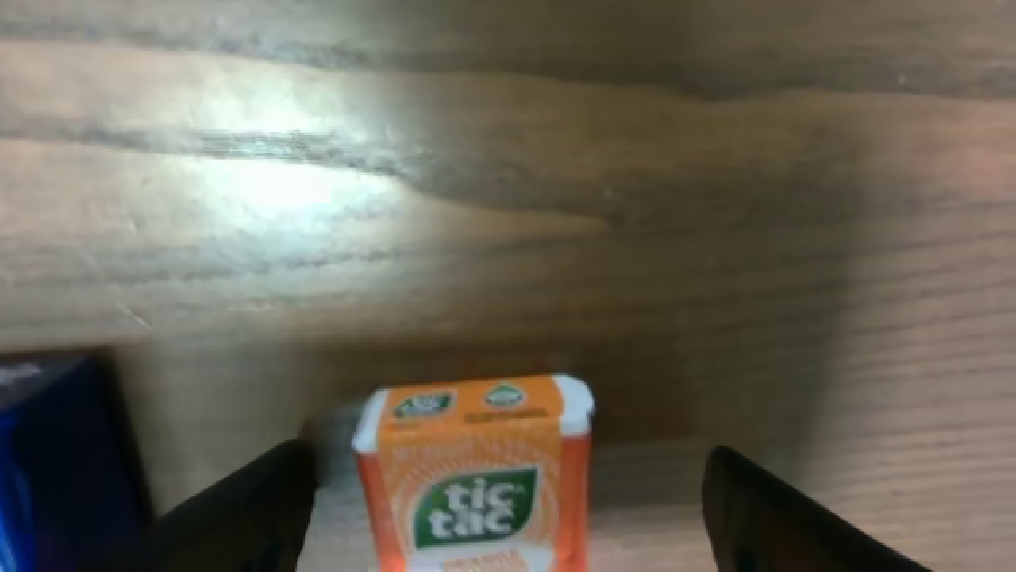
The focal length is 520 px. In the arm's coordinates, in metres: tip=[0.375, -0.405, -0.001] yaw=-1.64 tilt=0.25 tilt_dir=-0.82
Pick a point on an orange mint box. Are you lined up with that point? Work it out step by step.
Orange mint box: at (473, 475)
Where the gripper would land: (498, 477)
Offset right in the image ≈ -0.005 m
Offset up in the image ≈ 0.013 m
Image right, in the arm's axes = (cos(yaw), sin(yaw)) = (cos(-1.64), sin(-1.64)) = (-0.069, -0.998)
Image up, in the arm's axes = (-sin(yaw), cos(yaw)) = (0.998, -0.069)
Move = offset right × image right + offset up × image up = -0.005 × (-0.069, -0.998) + 0.013 × (0.998, -0.069) = (0.013, 0.004) m
Goal = tip + move = (0.375, -0.405) + (0.013, 0.004) = (0.388, -0.401) m
Length of the move = √(0.013² + 0.004²) = 0.014 m
Lined up (within 0.02 m)? 0.014 < 0.02, so yes
